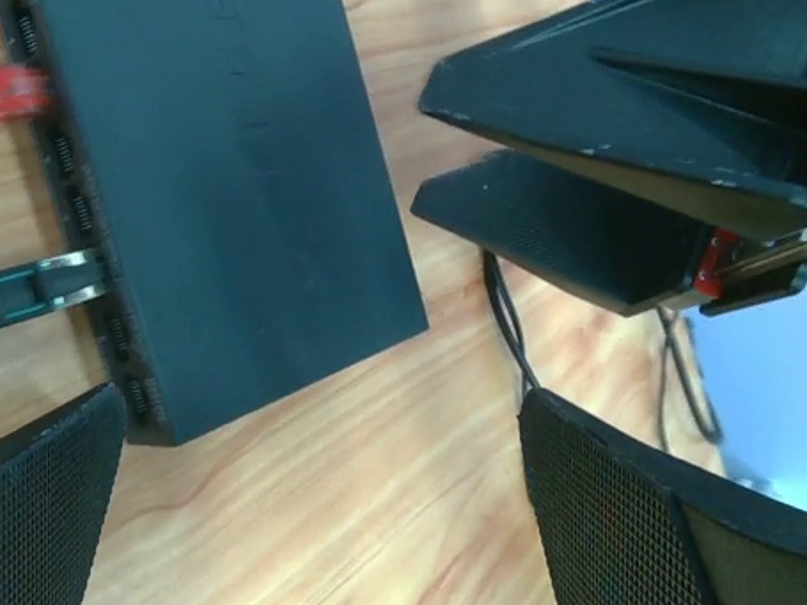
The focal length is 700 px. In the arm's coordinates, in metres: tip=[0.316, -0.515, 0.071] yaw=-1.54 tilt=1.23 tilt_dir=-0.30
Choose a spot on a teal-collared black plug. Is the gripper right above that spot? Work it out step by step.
Teal-collared black plug: at (7, 297)
Where the gripper would land: (235, 419)
Error right in the picture ≈ -0.055 m
Error up in the picture ≈ 0.023 m
Picture right, in the arm's axes = (cos(yaw), sin(yaw)) = (cos(-1.54), sin(-1.54)) = (0.031, -1.000)
Picture up, in the arm's axes = (-sin(yaw), cos(yaw)) = (1.000, 0.031)
Move = error right · picture right + error up · picture up = -0.055 · (0.031, -1.000) + 0.023 · (1.000, 0.031) = (0.021, 0.056) m
Target = tip + move = (0.316, -0.515) + (0.021, 0.056) = (0.337, -0.459) m
Distance to move = √(0.021² + 0.056²) = 0.060 m
Lined up (within 0.02 m)? 0.060 ≥ 0.02, so no
